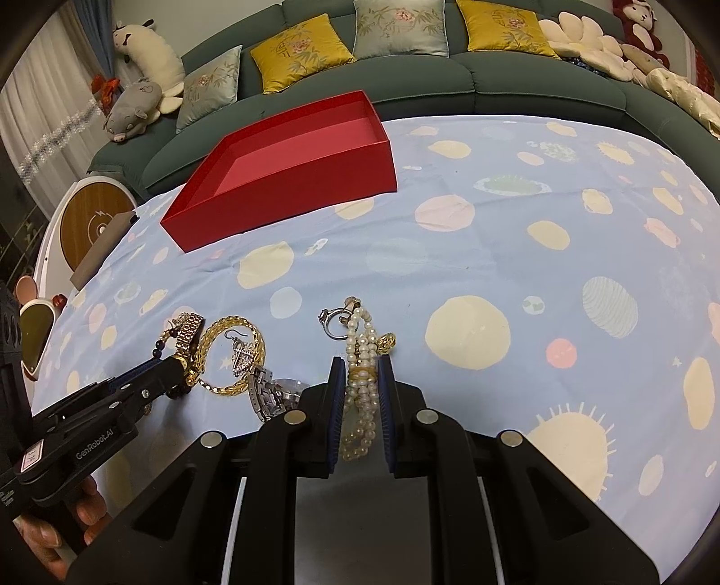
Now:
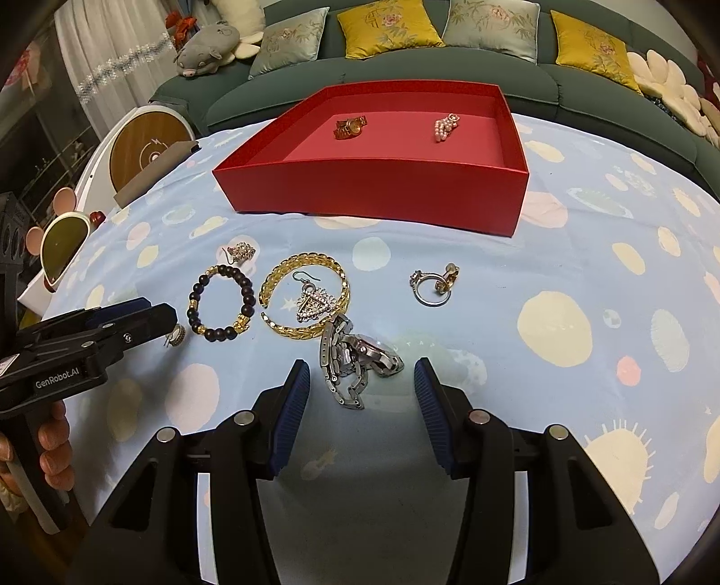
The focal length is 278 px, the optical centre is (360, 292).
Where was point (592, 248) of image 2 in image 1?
[504, 237]
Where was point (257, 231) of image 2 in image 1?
[193, 298]
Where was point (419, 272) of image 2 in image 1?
[325, 311]
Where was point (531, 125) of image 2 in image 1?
[438, 125]
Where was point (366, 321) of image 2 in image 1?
[286, 365]
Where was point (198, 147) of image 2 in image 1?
[136, 217]
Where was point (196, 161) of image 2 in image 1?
[136, 233]
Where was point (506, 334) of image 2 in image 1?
[415, 351]
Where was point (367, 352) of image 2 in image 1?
[284, 396]
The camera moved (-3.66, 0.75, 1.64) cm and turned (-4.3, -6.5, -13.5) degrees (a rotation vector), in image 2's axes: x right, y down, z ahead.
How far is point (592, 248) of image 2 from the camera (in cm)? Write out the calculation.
In image 1: (504, 237)
Lens distortion: too large to triangulate
Estimated depth ≈ 14.4 cm
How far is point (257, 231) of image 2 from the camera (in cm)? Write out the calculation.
In image 1: (193, 298)
Lens distortion: too large to triangulate
Estimated depth ≈ 21.1 cm
